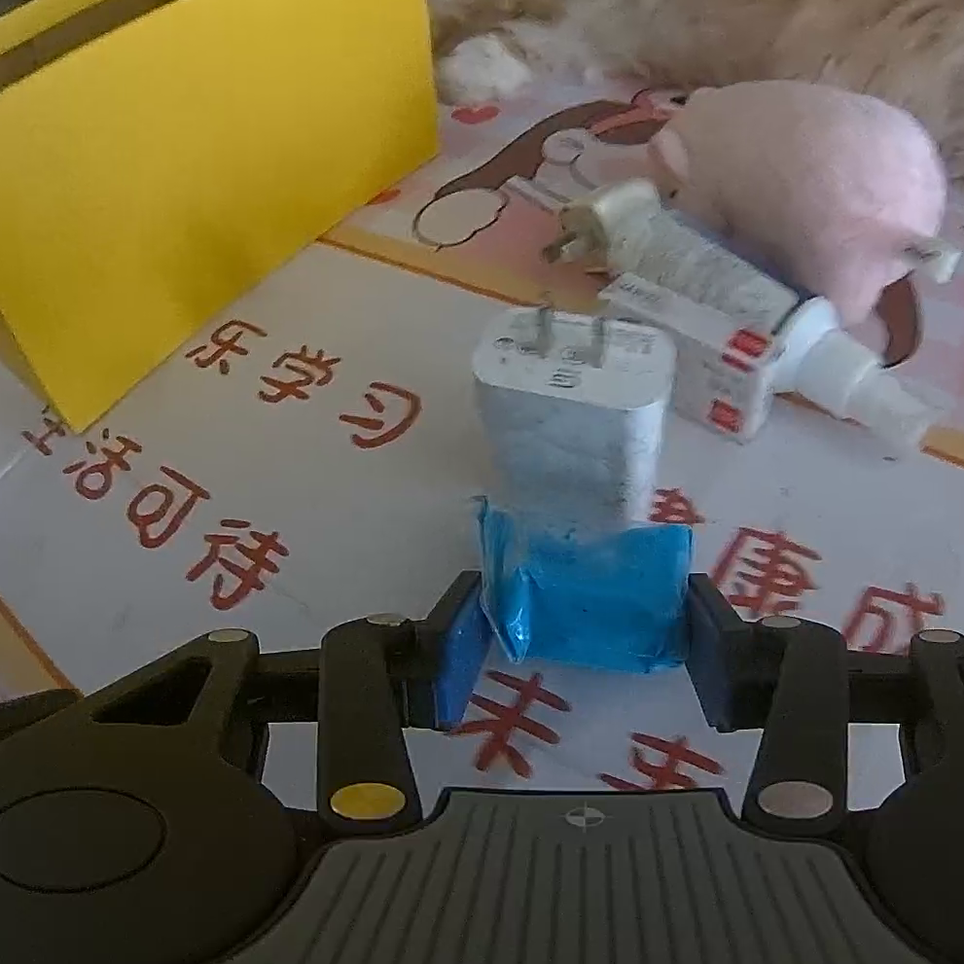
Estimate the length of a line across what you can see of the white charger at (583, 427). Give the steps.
Physical span ≈ 4.2 cm
Endpoints: (476, 408), (661, 441)
Apparent span = √((661 − 476)² + (441 − 408)²) = 188 px
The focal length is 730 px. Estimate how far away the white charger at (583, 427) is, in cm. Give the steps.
Distance = focal length × physical span / apparent span = 730 × 4.2 / 188 = 16.3 cm
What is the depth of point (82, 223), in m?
0.181
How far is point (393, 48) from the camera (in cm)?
26.8
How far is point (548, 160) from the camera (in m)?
0.322
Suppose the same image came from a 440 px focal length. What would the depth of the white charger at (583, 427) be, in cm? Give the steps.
Distance = focal length × physical span / apparent span = 440 × 4.2 / 188 = 9.8 cm
